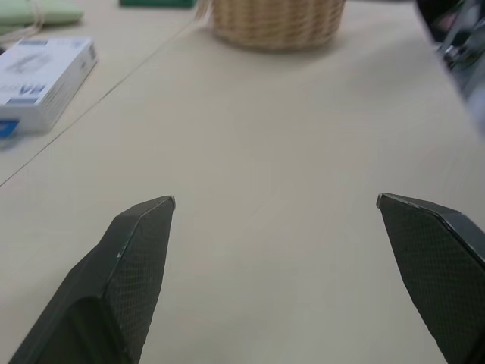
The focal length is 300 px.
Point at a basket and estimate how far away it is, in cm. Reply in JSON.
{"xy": [267, 24], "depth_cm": 36.7}
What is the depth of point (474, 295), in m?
0.060
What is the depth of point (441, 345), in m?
0.070
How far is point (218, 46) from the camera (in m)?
0.402
